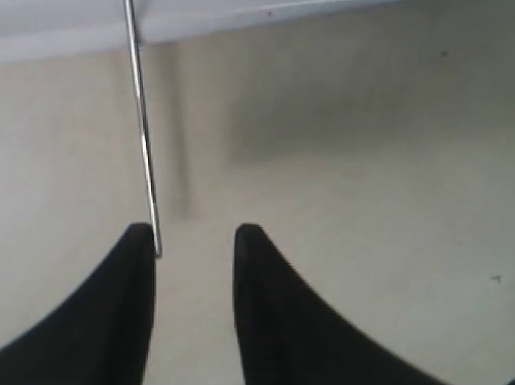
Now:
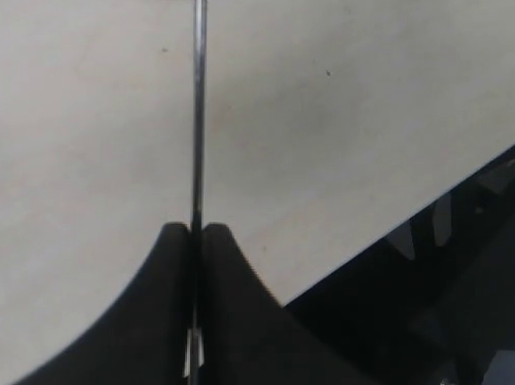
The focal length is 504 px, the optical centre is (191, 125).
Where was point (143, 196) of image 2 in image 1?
[433, 221]
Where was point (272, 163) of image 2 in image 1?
out of view
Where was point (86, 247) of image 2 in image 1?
[378, 280]
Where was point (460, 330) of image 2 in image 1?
out of view
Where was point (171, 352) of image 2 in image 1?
on the gripper
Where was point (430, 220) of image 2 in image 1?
out of view
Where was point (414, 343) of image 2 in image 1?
out of view
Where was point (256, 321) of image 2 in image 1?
on the gripper
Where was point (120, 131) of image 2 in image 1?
[401, 158]
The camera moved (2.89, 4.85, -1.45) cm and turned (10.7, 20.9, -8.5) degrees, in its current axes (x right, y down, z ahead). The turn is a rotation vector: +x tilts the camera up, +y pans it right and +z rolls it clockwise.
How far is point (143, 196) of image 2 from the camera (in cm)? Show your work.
In image 1: (433, 221)
Lens distortion: small
With the camera's turn undone = (433, 221) rotated by (-10.7, -20.9, 8.5) degrees = (218, 331)
Shift in y = 331 − 196 = 135 px
Pixels from centre = 331 − 125 = 206 px
Depth = (focal length × move down − pixels from centre × move ahead) ÷ shift = (504 × 4.85 − 206 × (-1.45)) ÷ 135 = (2444.4 − (-298.7)) ÷ 135 = 2743.1 ÷ 135 = 20.3 cm
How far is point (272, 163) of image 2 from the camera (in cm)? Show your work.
In image 1: out of view, so can't triangulate
Depth ≈ 23.4 cm
